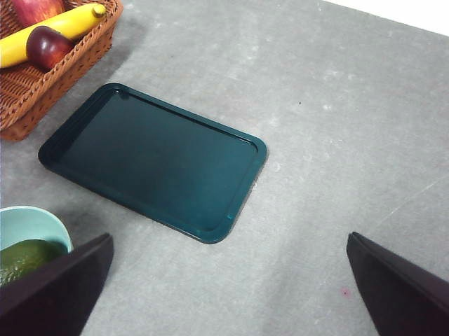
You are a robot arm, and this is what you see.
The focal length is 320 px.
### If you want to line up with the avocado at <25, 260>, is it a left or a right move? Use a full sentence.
To center on the avocado at <25, 260>, the arm must translate left.

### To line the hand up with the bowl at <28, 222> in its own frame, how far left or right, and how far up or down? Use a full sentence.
To line the gripper up with the bowl at <28, 222> in its own frame, it should move 212 mm left and 103 mm down.

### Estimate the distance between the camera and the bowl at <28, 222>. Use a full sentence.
The bowl at <28, 222> appears at a camera distance of 333 mm.

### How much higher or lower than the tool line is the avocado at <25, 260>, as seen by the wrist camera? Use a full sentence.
To line the gripper up with the avocado at <25, 260> in its own frame, it must move 115 mm down.

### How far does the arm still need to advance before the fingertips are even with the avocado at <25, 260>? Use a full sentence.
Measured along the approach axis, the fingertips are short of the avocado at <25, 260> by 139 mm.

